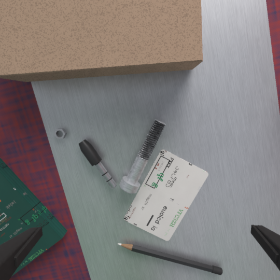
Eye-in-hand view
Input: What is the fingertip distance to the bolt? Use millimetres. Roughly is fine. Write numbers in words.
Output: one hundred eleven millimetres
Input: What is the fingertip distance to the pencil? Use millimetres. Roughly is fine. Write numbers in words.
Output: one hundred sixty-three millimetres
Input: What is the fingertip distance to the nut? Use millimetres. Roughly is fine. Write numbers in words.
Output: one hundred fifty-five millimetres
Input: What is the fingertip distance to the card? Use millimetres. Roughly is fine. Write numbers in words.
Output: one hundred thirty-two millimetres
